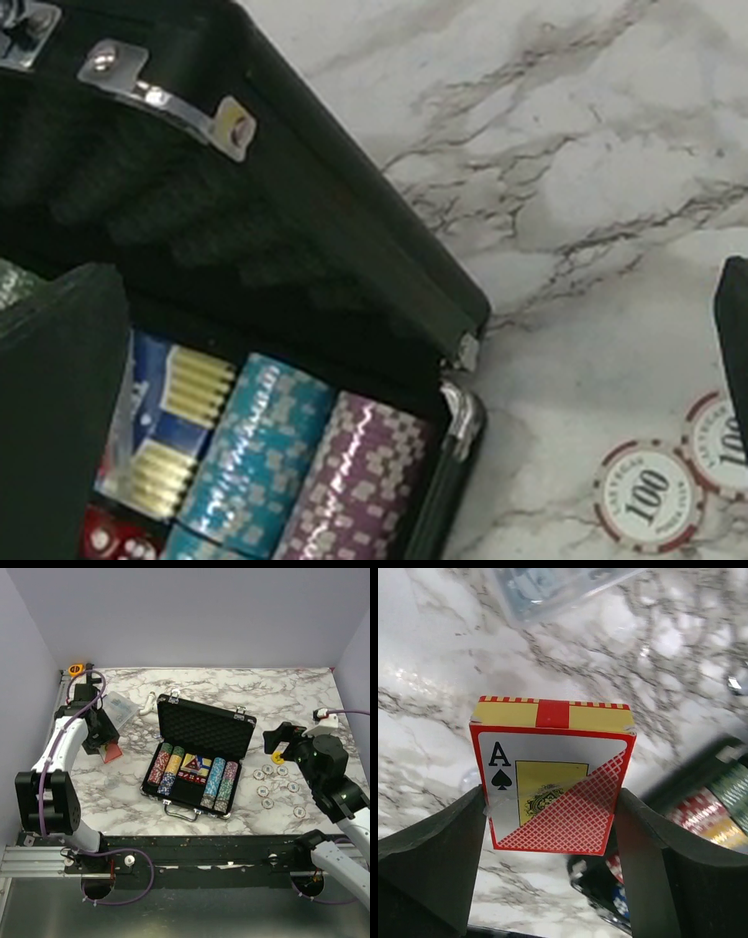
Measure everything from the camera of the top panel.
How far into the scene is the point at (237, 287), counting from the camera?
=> 41.3 centimeters
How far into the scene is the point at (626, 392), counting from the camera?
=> 38.5 centimeters
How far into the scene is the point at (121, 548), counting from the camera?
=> 41.8 centimeters
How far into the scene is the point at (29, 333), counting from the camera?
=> 12.1 centimeters
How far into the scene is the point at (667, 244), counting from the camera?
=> 39.5 centimeters
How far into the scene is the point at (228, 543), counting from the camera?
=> 38.2 centimeters
